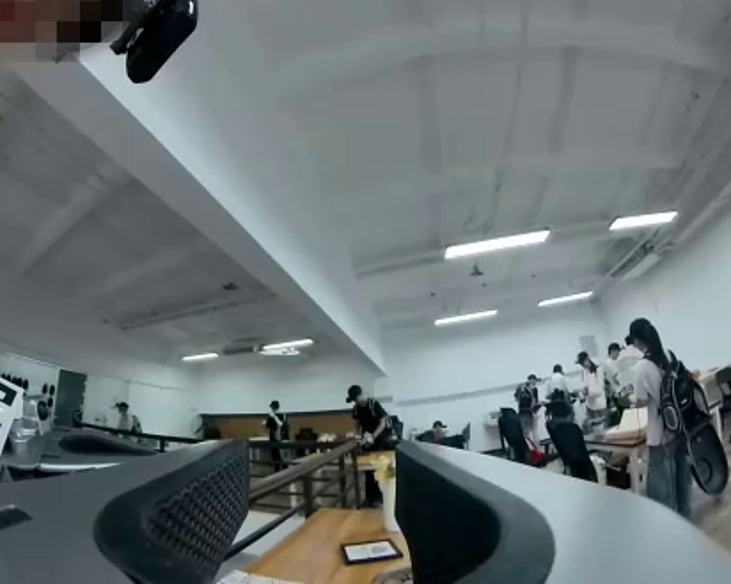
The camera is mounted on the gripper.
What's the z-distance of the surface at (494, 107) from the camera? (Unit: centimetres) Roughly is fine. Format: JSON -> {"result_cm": 231}
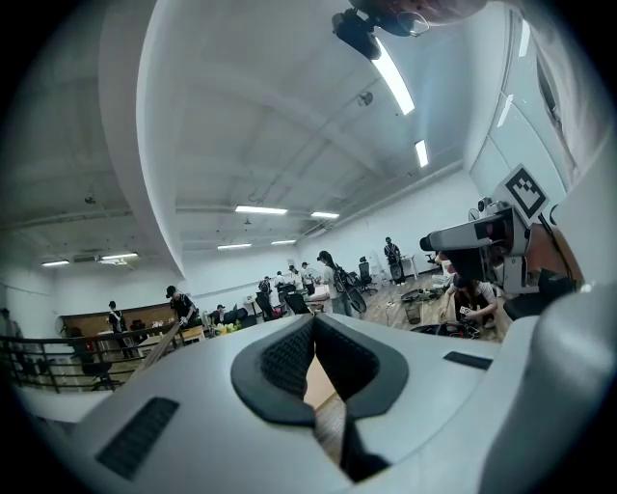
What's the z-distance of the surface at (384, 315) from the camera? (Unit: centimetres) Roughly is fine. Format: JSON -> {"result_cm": 259}
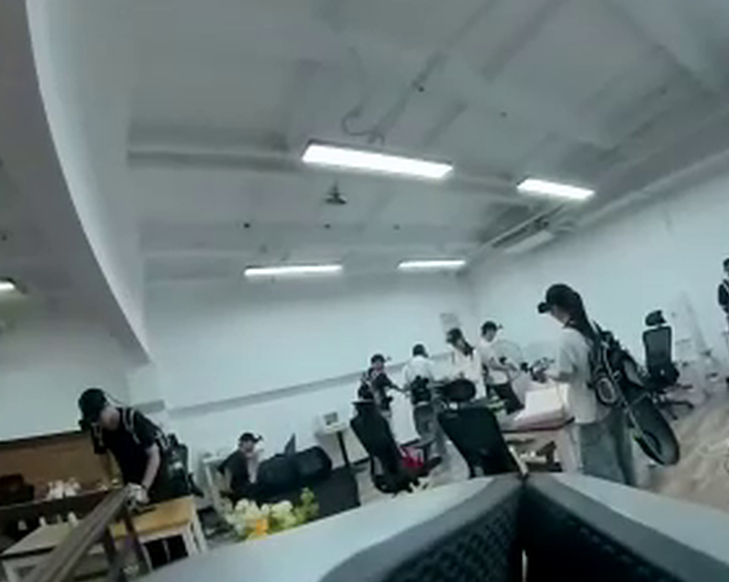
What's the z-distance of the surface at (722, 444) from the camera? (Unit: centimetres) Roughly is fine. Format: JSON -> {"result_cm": 217}
